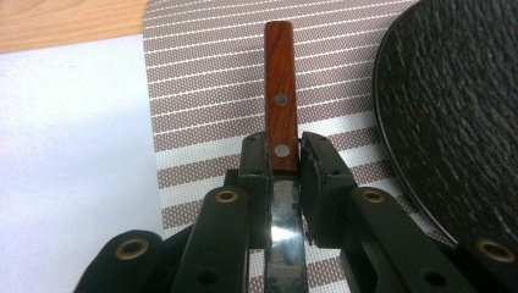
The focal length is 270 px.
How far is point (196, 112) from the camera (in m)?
0.171
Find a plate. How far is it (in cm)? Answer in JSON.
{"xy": [451, 122], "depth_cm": 16.0}
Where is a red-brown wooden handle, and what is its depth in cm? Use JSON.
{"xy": [279, 73], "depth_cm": 11.9}
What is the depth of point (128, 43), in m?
0.191
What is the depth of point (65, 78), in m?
0.178
